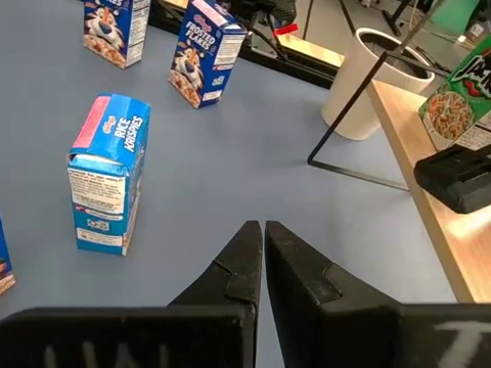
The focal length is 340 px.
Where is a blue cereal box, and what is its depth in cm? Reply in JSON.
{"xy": [115, 16], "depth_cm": 42.8}
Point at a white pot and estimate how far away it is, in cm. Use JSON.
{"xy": [358, 126], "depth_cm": 54.1}
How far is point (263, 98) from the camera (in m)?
0.55
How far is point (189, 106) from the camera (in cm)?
47.4
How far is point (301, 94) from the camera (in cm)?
60.7
